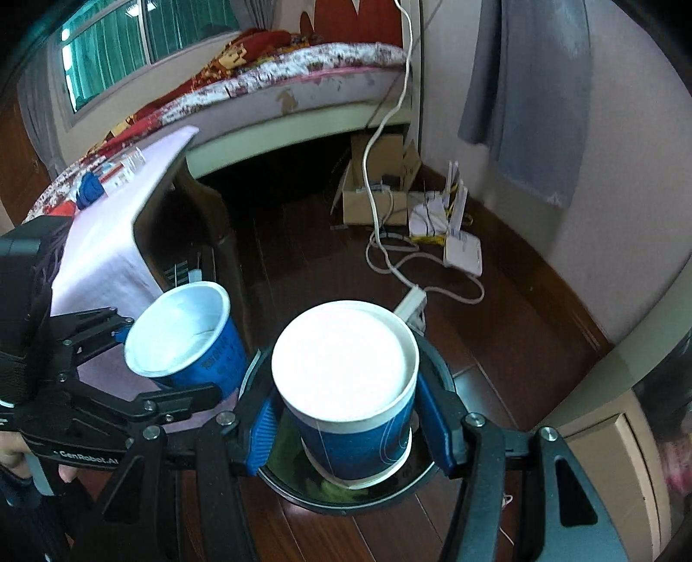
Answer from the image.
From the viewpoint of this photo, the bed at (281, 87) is 21.6 in away.
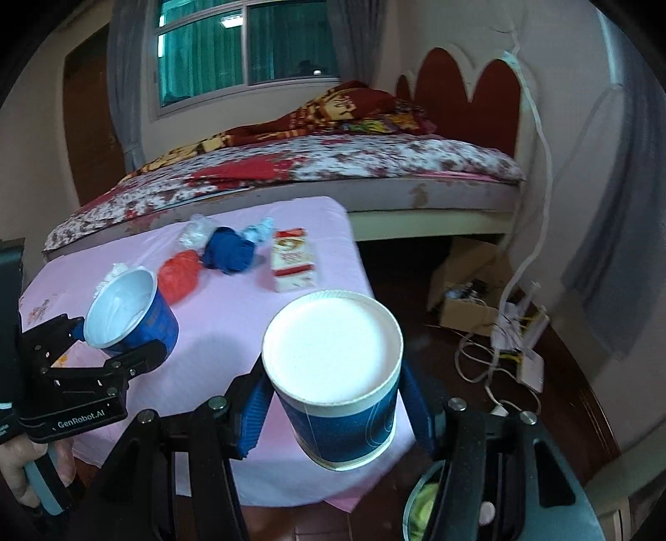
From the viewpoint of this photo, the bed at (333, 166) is 24.4 in away.
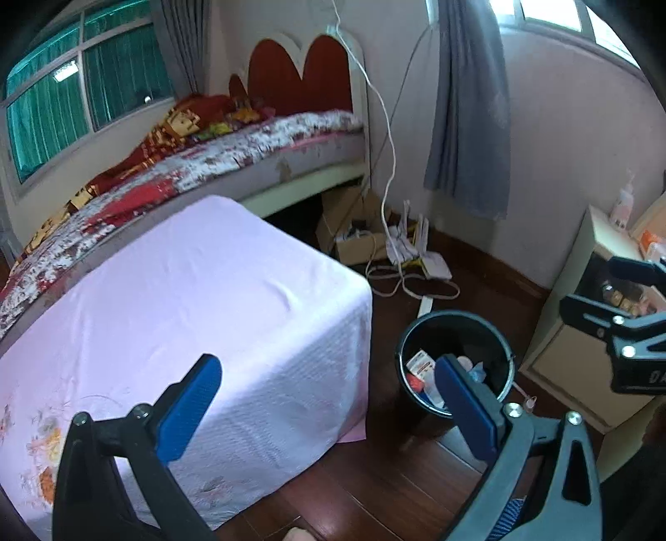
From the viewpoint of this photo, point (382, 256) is 39.4 in away.
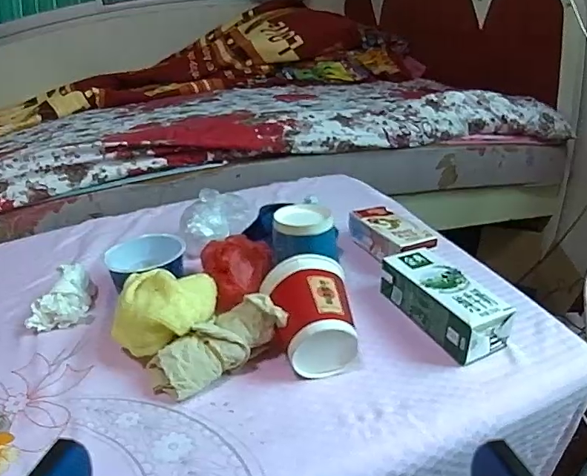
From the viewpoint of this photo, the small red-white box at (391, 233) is 19.0 in away.
